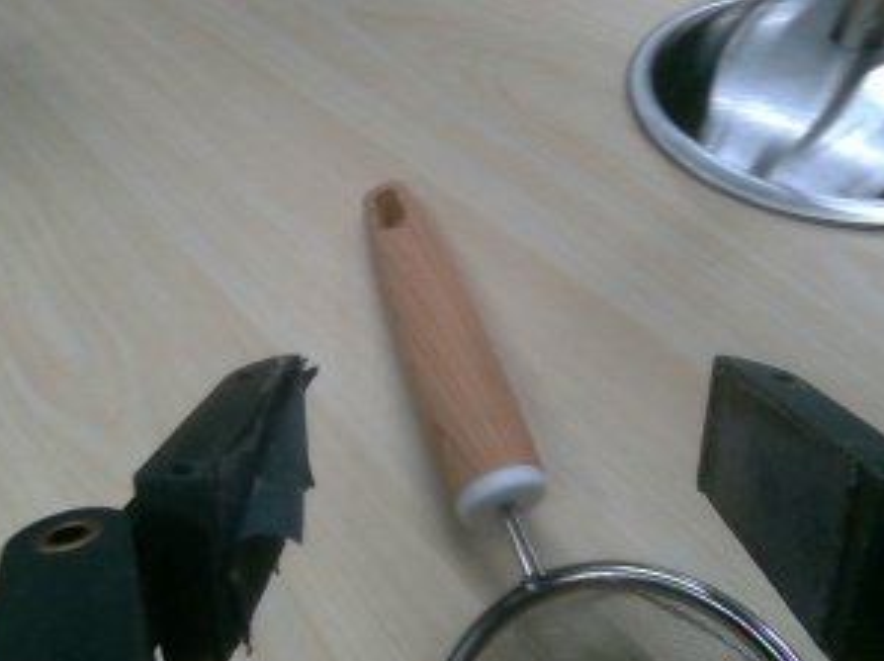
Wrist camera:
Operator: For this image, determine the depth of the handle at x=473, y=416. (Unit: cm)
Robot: 15 centimeters
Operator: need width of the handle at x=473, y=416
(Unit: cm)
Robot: 2 centimeters
